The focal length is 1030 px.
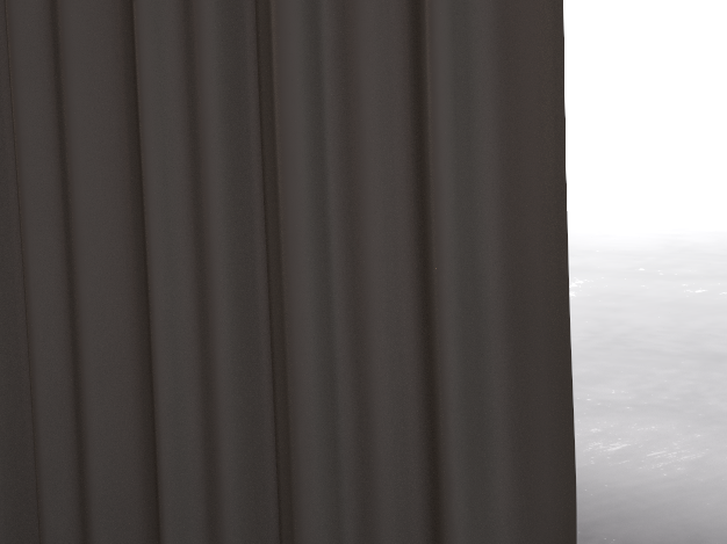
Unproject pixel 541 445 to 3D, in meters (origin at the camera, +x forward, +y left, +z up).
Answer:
(0.66, -0.11, -0.11)

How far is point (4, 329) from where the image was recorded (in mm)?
851

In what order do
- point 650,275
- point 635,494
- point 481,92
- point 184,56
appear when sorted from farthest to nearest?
point 650,275 > point 635,494 > point 184,56 > point 481,92

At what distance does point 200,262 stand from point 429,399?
19cm

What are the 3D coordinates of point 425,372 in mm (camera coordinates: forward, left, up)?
(701, -42, -68)

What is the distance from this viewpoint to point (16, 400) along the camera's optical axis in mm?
865

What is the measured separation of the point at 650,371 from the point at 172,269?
9.85ft

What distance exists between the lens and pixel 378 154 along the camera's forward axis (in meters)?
0.68

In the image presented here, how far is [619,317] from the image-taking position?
14.1ft

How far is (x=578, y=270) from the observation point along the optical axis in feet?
17.4

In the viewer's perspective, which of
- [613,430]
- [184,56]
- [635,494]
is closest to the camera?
[184,56]

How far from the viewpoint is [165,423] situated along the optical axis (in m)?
0.77

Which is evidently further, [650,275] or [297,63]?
[650,275]

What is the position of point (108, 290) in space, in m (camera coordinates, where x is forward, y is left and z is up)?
(0.79, 0.19, -0.01)

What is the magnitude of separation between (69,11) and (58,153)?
11 cm

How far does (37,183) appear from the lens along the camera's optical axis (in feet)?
2.56

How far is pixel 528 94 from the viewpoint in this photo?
61cm

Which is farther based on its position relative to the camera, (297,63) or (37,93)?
(37,93)

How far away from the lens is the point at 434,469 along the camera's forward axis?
27.6 inches

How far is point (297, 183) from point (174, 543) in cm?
29

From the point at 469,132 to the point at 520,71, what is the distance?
2.0 inches

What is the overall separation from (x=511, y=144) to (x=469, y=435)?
191 mm

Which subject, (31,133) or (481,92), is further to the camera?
(31,133)
